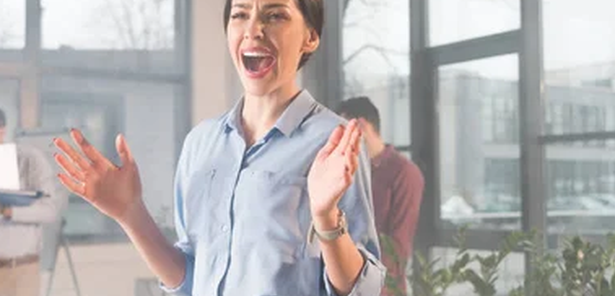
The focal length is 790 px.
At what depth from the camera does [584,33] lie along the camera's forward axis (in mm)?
2405

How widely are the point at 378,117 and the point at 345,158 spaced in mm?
1855

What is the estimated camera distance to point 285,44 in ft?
4.40

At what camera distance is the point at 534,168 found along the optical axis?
2.52 m

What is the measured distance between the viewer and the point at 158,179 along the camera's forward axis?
9.27 feet

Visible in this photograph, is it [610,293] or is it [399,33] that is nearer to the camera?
[610,293]

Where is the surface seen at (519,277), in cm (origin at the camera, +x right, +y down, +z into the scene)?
(68, 41, 255)

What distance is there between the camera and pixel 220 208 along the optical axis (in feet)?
4.34

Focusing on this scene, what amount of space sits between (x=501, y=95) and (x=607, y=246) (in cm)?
59

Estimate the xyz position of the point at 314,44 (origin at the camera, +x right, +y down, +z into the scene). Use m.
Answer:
(0.01, -0.19, 1.43)

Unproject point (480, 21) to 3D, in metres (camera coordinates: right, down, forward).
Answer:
(0.58, -0.42, 2.68)

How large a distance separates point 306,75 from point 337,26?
9.5 inches

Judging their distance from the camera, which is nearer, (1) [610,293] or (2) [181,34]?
(1) [610,293]

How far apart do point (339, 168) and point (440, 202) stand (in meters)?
1.82

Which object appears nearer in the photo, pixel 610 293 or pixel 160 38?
pixel 610 293

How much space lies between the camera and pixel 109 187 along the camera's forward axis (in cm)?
120

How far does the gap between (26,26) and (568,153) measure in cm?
180

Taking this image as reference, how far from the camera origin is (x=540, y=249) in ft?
8.16

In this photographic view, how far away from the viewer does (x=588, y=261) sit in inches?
91.2

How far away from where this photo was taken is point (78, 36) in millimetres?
2718

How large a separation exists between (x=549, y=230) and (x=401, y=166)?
22.6 inches
